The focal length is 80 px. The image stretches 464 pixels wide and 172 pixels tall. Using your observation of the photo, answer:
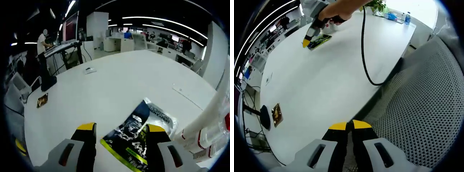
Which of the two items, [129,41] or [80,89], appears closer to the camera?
[80,89]

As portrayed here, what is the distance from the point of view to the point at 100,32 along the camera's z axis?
303.0 centimetres

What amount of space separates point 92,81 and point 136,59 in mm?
323

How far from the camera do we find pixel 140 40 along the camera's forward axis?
54.17 inches

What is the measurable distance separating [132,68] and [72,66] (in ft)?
7.21

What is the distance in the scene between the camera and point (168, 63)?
0.49 m

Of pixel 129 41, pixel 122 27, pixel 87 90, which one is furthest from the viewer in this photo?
pixel 122 27

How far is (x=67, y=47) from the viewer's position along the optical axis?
338 millimetres

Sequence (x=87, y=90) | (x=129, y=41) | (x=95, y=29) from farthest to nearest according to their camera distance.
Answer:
(x=95, y=29)
(x=129, y=41)
(x=87, y=90)

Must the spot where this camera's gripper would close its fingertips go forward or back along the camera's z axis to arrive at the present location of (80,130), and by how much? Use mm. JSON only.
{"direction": "back", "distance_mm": 57}

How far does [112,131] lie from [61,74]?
0.38 metres

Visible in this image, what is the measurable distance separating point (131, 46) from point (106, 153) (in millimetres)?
2609

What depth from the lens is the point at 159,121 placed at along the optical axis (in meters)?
0.15

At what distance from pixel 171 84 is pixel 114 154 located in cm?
32.1

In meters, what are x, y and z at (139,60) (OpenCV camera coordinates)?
(0.122, -0.186, 0.447)

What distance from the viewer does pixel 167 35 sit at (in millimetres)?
3107

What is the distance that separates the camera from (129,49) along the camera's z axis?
227.9cm

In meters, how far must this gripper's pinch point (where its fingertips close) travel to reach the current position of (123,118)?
0.04

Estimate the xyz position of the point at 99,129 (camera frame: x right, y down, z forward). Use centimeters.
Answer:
(-4.2, 8.3, 13.9)

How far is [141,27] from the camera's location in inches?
151.56

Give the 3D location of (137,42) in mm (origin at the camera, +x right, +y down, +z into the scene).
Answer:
(403, -1121, 1520)

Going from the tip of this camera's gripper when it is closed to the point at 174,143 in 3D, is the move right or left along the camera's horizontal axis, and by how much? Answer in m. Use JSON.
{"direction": "right", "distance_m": 0.044}

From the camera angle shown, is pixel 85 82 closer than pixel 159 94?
No

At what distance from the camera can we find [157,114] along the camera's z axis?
0.16 metres

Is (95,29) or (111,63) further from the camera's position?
(95,29)

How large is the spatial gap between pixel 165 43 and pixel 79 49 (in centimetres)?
227.9

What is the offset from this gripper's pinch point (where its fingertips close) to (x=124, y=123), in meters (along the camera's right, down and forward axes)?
(-0.001, 0.015, 0.020)
